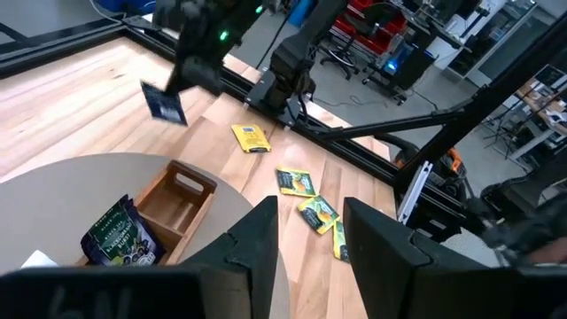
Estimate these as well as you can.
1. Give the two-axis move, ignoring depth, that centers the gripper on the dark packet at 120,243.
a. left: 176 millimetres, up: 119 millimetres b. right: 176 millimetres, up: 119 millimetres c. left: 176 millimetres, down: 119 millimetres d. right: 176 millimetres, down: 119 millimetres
c.
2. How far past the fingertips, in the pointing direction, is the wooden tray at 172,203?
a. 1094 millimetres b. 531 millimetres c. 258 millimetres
c.
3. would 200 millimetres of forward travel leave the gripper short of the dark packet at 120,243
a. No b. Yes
a.
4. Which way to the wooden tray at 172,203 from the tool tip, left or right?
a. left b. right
a.
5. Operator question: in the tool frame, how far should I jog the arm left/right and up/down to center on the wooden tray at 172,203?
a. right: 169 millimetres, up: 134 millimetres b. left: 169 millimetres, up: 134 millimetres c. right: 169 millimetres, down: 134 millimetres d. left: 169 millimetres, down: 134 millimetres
d.
